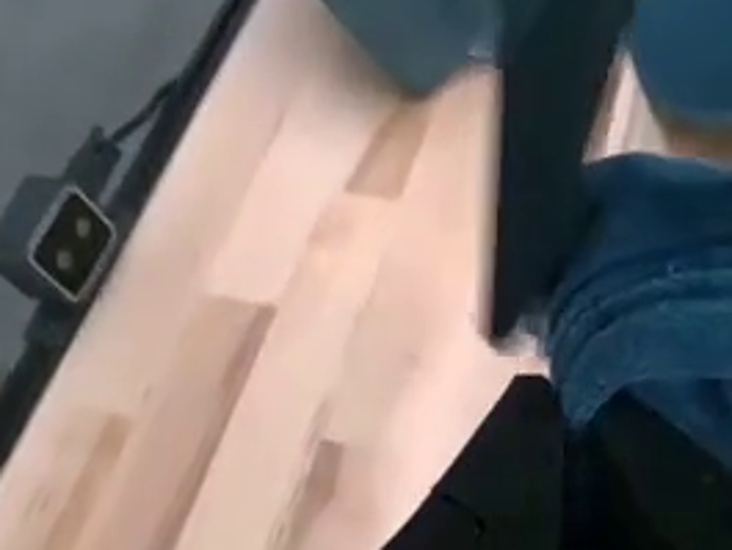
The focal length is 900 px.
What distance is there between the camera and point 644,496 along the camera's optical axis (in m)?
0.071

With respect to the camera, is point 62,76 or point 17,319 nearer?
point 17,319

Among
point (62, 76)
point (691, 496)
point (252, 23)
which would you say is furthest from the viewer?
point (62, 76)

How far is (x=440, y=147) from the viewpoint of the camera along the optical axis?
46.4 cm

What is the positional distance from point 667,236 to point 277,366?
324 mm

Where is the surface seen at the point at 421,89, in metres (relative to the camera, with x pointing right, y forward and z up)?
(0.031, 0.477, 0.099)

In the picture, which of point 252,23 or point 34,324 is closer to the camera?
point 34,324

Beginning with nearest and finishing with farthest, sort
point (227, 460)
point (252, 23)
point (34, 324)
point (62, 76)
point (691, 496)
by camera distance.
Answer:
point (691, 496) < point (227, 460) < point (34, 324) < point (252, 23) < point (62, 76)

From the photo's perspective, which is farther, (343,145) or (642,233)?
(343,145)

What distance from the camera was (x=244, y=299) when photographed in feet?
1.459

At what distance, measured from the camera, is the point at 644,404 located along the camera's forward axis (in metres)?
0.098

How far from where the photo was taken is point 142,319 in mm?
452

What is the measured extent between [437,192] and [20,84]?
167.3 cm

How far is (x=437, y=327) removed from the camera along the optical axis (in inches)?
16.21

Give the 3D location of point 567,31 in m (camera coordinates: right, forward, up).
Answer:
(0.024, 0.104, 0.029)

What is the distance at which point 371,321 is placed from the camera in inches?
16.61

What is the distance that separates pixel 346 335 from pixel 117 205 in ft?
0.469

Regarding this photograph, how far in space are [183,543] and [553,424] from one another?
33.0 centimetres

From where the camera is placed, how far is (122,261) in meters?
0.473

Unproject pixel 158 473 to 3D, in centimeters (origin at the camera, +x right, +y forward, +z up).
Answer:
(-8.8, 40.8, -8.7)

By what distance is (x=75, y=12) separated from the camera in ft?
6.545

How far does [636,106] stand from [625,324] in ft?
1.227

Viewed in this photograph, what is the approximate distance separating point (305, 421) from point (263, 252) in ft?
0.311
